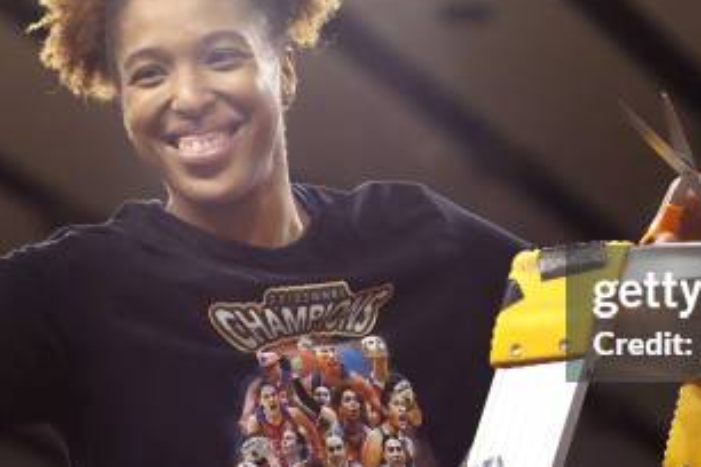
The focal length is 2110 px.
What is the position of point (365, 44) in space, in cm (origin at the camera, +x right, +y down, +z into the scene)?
(5, -61, 683)

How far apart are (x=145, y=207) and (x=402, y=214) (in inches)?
12.0

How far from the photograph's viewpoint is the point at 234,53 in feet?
8.48

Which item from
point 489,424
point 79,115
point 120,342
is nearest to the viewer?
point 489,424

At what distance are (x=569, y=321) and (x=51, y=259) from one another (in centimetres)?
79

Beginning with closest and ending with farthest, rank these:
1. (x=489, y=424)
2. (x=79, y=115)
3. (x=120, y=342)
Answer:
(x=489, y=424) < (x=120, y=342) < (x=79, y=115)

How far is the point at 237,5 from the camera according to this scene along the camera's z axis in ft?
8.54

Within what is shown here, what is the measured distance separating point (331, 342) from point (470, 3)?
4.31 meters

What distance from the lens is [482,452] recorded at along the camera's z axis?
69.8 inches

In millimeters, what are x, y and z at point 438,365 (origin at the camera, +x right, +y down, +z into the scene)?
(99, 147, 2370)

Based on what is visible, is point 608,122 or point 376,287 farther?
point 608,122

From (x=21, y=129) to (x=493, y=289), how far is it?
5069 millimetres

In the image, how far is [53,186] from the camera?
25.7ft

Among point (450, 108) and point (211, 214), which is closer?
point (211, 214)

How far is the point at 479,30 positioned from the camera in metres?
6.74

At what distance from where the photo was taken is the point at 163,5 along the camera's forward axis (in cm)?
257

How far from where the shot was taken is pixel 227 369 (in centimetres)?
236

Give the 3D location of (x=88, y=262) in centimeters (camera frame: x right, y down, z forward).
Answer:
(-30, 3, 241)

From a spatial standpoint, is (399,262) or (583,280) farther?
(399,262)

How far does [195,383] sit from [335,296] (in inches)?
7.6

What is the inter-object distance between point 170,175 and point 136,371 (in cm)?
30

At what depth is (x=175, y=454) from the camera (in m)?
2.32

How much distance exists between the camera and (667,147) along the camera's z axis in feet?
5.89
